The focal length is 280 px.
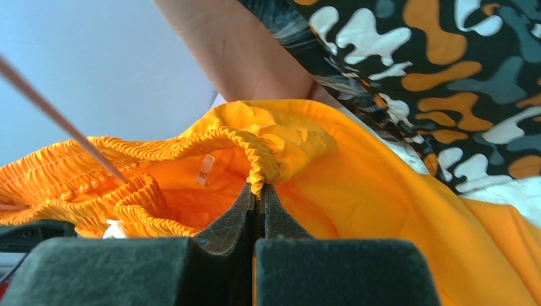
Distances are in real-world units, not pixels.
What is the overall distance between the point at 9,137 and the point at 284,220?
28.12 inches

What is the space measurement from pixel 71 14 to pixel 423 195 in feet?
2.319

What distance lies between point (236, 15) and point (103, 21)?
441 mm

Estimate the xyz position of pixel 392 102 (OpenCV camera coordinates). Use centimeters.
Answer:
(10.9, -4.8, 25.1)

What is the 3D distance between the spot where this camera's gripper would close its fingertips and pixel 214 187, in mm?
72

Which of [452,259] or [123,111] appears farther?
[123,111]

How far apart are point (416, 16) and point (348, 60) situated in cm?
5.4

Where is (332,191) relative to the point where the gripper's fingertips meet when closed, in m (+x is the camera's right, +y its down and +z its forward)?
(0.050, 0.009, 0.060)

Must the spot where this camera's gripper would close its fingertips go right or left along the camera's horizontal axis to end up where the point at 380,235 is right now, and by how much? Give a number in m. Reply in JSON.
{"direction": "right", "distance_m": 0.090}

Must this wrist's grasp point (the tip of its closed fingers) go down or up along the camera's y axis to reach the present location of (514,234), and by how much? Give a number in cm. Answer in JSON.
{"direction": "down", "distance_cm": 4.9}

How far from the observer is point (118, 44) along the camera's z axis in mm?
619

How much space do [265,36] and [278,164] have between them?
0.821 feet

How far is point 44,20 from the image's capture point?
538 mm

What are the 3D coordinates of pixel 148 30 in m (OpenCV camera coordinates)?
(-0.292, -0.294, 0.646)

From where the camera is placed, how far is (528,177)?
264mm

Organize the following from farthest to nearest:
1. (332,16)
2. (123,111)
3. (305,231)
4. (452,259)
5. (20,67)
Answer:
(123,111)
(20,67)
(452,259)
(332,16)
(305,231)

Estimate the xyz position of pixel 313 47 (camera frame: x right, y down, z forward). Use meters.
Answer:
(0.035, -0.090, 0.232)

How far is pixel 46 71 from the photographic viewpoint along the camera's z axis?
56.2 centimetres

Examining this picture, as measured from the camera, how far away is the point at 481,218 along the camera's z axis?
256mm

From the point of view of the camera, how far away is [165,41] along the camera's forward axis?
0.675 m

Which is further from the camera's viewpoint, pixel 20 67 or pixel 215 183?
pixel 20 67

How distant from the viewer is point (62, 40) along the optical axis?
22.12 inches

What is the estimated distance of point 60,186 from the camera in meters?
0.227

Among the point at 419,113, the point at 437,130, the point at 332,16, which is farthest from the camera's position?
the point at 437,130

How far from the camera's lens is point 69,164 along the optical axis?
8.62 inches

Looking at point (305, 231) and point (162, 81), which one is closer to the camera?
point (305, 231)

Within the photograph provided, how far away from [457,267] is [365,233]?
76mm
